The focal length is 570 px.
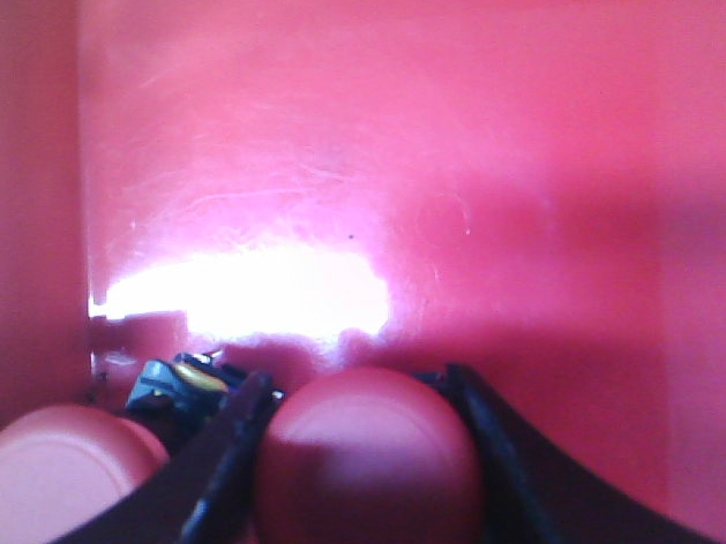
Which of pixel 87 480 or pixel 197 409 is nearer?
pixel 87 480

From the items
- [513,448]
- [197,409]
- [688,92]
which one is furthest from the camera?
[688,92]

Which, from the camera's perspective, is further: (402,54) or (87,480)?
(402,54)

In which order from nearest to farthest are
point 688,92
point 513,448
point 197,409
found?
1. point 513,448
2. point 197,409
3. point 688,92

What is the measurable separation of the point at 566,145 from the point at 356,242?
0.066 metres

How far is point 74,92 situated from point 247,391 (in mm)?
128

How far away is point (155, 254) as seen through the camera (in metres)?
0.176

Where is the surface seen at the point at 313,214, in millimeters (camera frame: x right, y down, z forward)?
(-15, -17, 171)

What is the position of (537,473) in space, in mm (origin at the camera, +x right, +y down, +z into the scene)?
(23, 26, 76)

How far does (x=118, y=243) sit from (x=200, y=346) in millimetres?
42

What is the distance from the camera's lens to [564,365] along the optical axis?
161 mm

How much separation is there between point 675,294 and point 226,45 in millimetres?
150

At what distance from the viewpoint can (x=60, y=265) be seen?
0.172 m

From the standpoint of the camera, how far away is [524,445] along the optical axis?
84 millimetres

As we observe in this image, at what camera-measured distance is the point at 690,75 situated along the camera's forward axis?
158 mm

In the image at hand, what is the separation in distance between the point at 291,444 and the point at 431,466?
2.1cm

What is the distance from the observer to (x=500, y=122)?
16.4 centimetres

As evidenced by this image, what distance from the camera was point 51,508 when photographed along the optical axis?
0.095m

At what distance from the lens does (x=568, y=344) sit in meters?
0.161

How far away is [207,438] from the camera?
0.288 feet

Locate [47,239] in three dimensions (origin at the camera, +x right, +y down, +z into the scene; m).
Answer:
(-0.093, -0.010, 0.168)

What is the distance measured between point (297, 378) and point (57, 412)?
0.258ft

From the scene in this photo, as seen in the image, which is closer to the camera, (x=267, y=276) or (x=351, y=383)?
(x=351, y=383)
